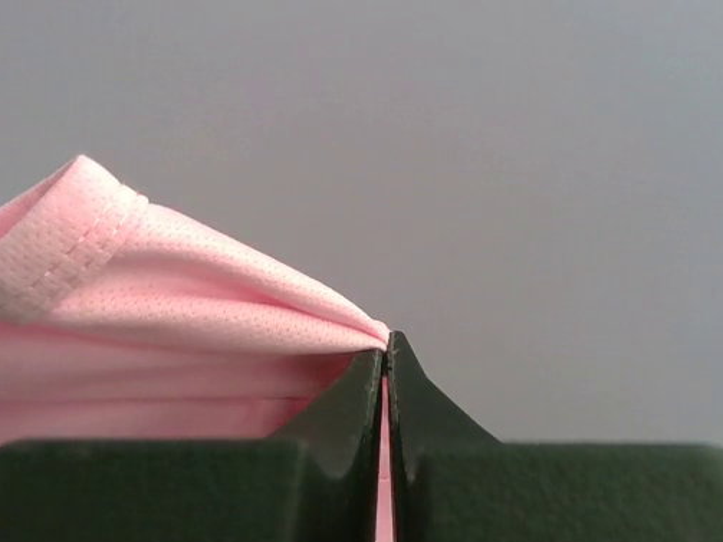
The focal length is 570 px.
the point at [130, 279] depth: 4.8 inches
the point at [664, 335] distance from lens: 20.7 inches
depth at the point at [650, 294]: 20.2 inches
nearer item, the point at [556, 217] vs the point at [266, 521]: the point at [266, 521]
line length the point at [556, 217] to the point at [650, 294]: 4.6 inches
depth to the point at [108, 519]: 1.3 inches
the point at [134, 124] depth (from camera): 21.6 inches
